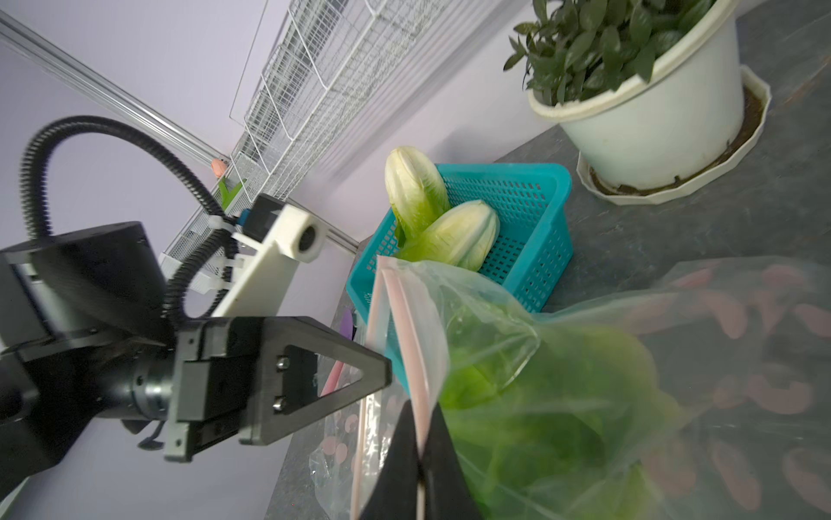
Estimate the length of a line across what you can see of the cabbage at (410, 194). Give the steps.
Real size ≈ 9.6 cm
Opposite edges: (389, 199), (445, 187)
Size in pixels = √((445 - 389)² + (199 - 187)²) = 57 px
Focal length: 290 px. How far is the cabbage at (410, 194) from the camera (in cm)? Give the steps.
Depth = focal length · real size / size in pixels = 290 · 9.6 / 57 = 48.8 cm
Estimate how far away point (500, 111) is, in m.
0.508
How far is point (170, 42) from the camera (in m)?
0.559
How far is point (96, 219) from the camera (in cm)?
60.0
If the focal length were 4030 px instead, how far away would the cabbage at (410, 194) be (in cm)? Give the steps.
Depth = focal length · real size / size in pixels = 4030 · 9.6 / 57 = 678.7 cm
